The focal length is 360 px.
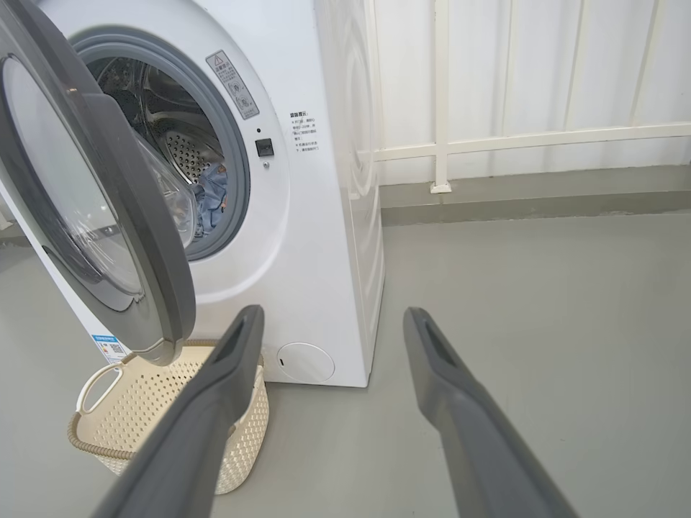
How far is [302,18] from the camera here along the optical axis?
1.180 ft

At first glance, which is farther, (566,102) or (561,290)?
(566,102)

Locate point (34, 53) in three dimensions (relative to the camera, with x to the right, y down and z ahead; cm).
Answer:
(-22.3, -14.8, 23.0)

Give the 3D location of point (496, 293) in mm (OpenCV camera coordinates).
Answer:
(359, 83, 868)

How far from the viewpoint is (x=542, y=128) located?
1164mm

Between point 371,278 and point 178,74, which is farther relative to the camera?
point 371,278

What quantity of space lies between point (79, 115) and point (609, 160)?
1484 millimetres

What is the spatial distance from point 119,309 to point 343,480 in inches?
15.84

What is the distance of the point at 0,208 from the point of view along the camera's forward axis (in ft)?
4.71

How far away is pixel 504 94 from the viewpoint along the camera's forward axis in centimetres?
113.1

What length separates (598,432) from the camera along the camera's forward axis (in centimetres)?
53.5

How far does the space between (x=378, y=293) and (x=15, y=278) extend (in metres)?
1.50

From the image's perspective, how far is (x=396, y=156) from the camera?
3.952ft

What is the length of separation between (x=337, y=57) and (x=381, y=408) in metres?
0.55

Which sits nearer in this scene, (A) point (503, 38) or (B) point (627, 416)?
(B) point (627, 416)

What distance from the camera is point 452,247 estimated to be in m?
1.10

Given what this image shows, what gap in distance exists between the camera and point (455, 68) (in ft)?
3.69
